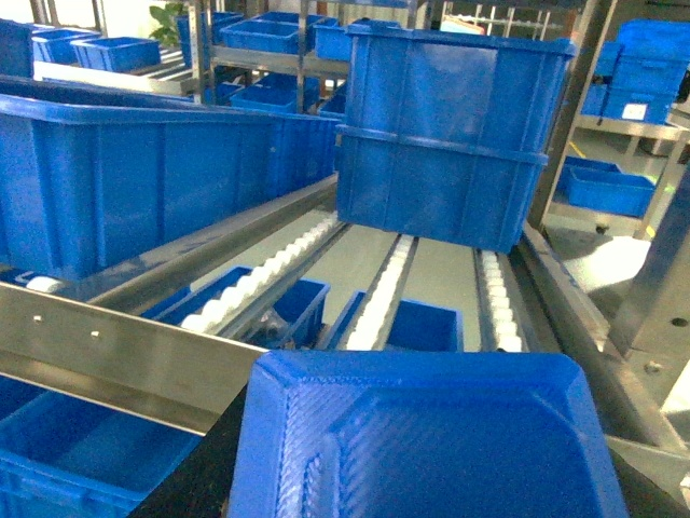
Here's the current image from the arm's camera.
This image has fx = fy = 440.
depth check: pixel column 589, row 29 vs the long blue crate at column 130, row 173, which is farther pixel column 589, row 29
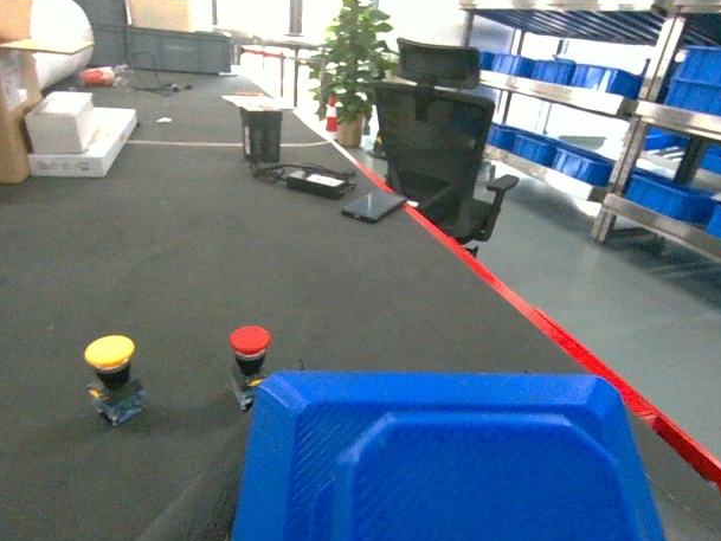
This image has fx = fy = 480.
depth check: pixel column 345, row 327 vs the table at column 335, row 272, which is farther table at column 335, row 272
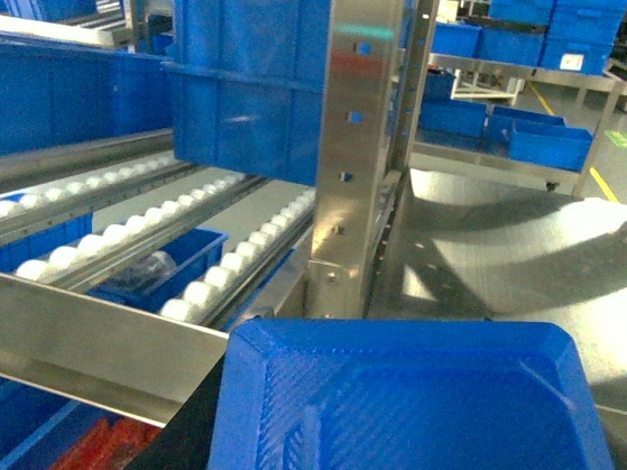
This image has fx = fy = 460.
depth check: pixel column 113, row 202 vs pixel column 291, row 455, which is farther pixel column 113, row 202
